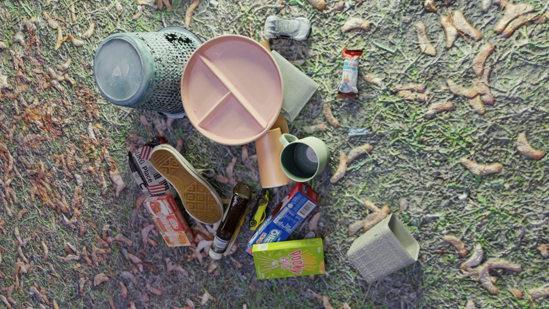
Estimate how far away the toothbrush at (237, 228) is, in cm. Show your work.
Edge pixels: (255, 193), (225, 256)
True size across the line of sight ~ 16.9 cm
Size in the image = sqrt((255 - 225)**2 + (256 - 193)**2) = 70 px
Focal length ~ 390 px
Depth = focal length * true size / size in the image = 390 * 16.9 / 70 = 94.2 cm
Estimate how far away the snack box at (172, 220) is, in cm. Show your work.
Edge pixels: (156, 196), (183, 246)
True size across the line of sight ~ 14.6 cm
Size in the image = sqrt((183 - 156)**2 + (246 - 196)**2) = 57 px
Depth = focal length * true size / size in the image = 390 * 14.6 / 57 = 99.9 cm
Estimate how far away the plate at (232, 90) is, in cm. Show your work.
Edge pixels: (232, 34), (232, 145)
True size across the line of sight ~ 23.3 cm
Size in the image = 145 - 34 = 111 px
Depth = focal length * true size / size in the image = 390 * 23.3 / 111 = 81.9 cm
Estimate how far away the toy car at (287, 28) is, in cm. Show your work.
Edge pixels: (264, 26), (311, 29)
True size across the line of sight ~ 10.0 cm
Size in the image = sqrt((311 - 264)**2 + (29 - 26)**2) = 47 px
Depth = focal length * true size / size in the image = 390 * 10.0 / 47 = 83.0 cm
